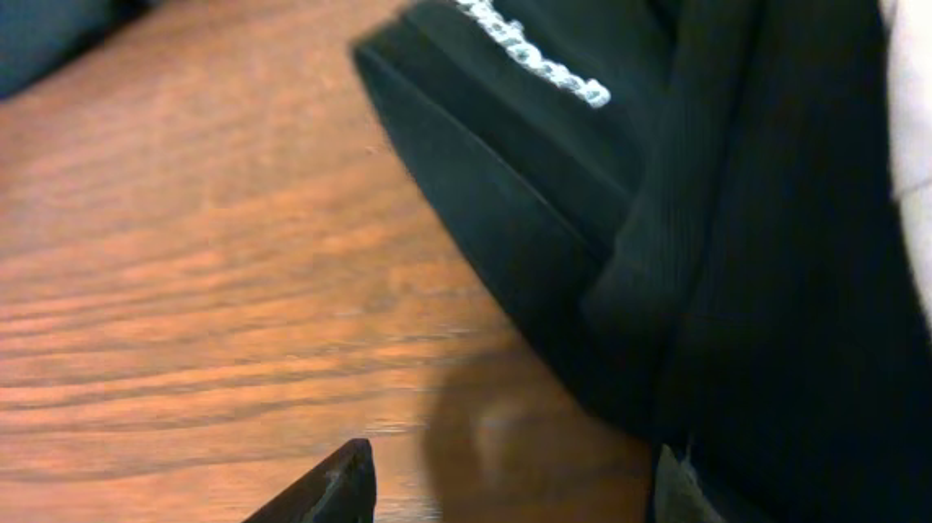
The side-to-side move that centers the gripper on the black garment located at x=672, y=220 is 3.1 cm right.
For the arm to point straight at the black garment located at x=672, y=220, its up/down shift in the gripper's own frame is 4.0 cm up.
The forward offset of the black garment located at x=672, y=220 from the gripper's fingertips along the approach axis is 3.0 cm.
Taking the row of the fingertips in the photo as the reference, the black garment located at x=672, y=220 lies above it.
